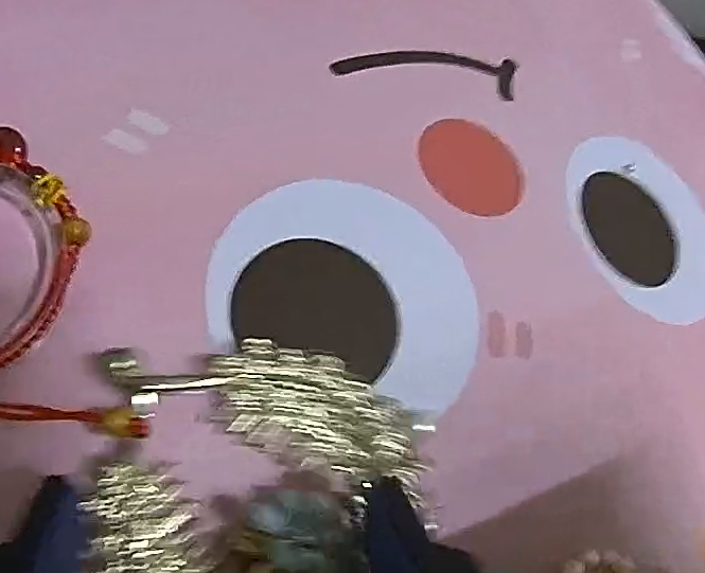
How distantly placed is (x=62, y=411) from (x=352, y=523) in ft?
0.219

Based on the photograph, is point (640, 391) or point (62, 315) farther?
point (640, 391)

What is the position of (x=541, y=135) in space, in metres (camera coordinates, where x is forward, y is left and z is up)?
(0.205, -0.063, 0.049)

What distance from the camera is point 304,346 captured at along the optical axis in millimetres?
150

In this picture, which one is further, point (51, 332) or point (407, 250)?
point (407, 250)

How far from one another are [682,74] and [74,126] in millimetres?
247

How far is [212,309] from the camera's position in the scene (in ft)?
0.488

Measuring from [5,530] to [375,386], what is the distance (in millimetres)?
89

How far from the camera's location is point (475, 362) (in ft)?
0.531

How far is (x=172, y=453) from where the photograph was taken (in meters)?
0.131

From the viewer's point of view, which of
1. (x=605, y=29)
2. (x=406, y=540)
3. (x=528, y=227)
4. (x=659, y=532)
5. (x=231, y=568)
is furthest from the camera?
(x=605, y=29)

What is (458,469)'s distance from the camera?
14.9 centimetres

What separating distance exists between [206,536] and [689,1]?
1.726 m

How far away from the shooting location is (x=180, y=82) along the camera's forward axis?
0.176 m

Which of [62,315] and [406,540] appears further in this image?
[62,315]

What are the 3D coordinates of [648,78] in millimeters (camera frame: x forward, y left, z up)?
(242, -126, 85)

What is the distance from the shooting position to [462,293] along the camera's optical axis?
169mm

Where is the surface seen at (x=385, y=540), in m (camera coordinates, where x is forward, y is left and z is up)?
(0.104, -0.007, -0.042)

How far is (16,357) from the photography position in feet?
0.426

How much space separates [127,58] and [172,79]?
0.62 inches

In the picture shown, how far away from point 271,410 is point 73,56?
0.118 m

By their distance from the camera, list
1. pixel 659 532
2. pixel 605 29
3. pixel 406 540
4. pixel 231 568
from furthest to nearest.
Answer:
pixel 605 29, pixel 659 532, pixel 231 568, pixel 406 540

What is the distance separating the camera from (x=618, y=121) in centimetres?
22.2
